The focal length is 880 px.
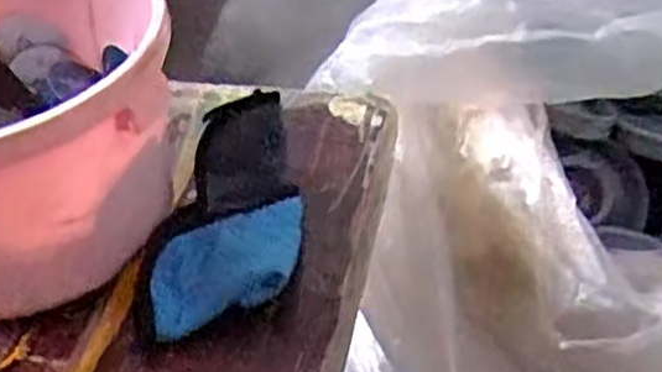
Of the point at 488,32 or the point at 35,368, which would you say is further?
the point at 488,32

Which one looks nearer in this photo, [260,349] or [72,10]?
[260,349]

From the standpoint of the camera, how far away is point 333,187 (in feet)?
1.863

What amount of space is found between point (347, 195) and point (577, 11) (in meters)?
0.215

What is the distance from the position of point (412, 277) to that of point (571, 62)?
0.192m

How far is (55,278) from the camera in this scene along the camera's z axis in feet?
1.522

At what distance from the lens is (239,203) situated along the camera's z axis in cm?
52.4

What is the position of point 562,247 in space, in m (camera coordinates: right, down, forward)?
(0.156, 0.043, 0.623)

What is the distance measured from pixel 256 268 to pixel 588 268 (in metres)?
0.243

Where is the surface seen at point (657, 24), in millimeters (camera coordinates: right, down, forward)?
(217, -108, 628)

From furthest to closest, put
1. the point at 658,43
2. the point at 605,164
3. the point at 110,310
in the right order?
1. the point at 605,164
2. the point at 658,43
3. the point at 110,310

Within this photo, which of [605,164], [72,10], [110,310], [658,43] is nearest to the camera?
[110,310]

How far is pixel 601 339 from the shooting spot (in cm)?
60.1

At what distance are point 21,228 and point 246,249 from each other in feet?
0.409

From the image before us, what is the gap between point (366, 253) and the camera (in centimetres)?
53.7

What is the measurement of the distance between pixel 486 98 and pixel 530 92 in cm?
3.0

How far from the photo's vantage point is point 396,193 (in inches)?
27.76

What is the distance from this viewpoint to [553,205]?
2.023 feet

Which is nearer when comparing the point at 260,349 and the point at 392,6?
the point at 260,349

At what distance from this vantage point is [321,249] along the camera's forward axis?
20.55 inches

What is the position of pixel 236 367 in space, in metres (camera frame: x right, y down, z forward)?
(-0.049, 0.095, 0.454)

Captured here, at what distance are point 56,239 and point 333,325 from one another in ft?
0.508

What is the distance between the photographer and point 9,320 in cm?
47.4
